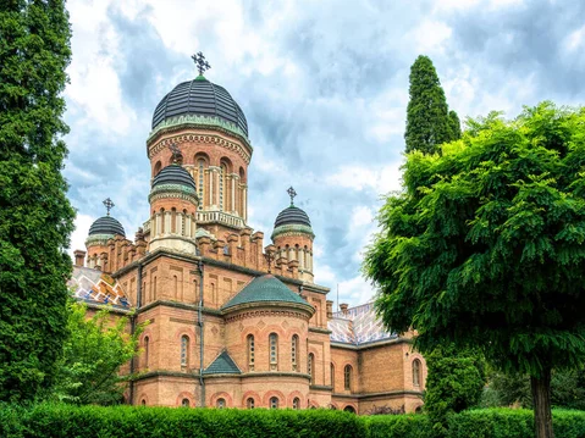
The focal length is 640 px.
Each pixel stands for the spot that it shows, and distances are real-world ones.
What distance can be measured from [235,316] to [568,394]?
66.0ft

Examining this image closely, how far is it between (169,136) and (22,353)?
95.3 ft

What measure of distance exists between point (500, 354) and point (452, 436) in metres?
10.5

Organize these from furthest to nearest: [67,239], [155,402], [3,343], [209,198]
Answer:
1. [209,198]
2. [155,402]
3. [67,239]
4. [3,343]

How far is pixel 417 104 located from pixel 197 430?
1818cm

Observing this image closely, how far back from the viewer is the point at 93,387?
2803cm

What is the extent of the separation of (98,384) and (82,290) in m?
9.34

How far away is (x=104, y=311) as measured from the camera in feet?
97.0

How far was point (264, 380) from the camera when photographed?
32.9 metres

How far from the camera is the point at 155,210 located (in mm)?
35993

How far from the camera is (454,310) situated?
1785 centimetres

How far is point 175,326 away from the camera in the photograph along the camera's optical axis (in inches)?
1331

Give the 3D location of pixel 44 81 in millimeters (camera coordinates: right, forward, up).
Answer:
(-7236, 18438, 4027)

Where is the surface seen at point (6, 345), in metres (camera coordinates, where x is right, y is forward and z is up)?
(-7.08, 15.62, -3.14)

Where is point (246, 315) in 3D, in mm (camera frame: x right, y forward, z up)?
(-2542, 34796, -5276)

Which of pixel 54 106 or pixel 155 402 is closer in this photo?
pixel 54 106

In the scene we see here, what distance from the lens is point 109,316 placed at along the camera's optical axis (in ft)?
114

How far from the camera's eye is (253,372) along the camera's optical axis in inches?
1310

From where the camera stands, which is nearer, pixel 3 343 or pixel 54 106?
pixel 3 343

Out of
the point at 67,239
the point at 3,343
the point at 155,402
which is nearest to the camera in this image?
the point at 3,343

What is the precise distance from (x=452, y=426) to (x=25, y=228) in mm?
20002

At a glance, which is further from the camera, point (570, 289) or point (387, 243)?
point (387, 243)

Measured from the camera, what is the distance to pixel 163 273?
3410cm
